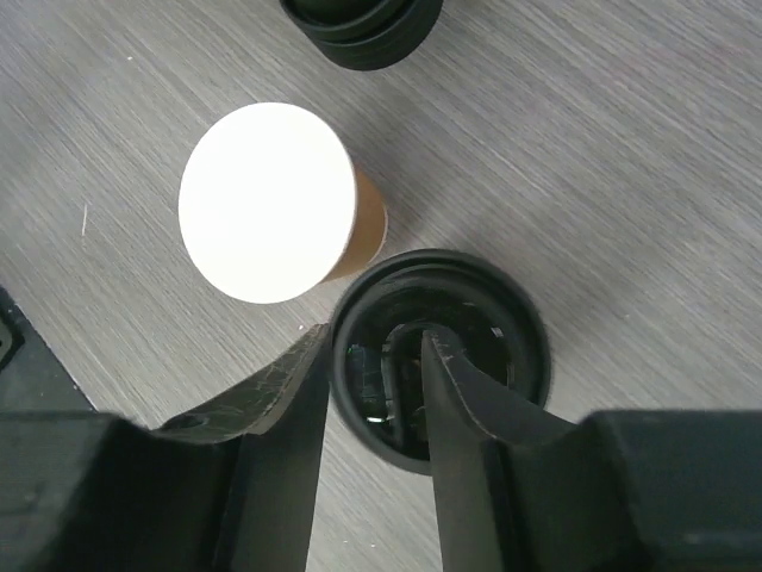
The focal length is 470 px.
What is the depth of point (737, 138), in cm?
22.9
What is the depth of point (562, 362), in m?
0.256
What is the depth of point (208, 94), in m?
0.320
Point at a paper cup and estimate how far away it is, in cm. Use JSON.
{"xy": [281, 217], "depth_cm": 20.3}
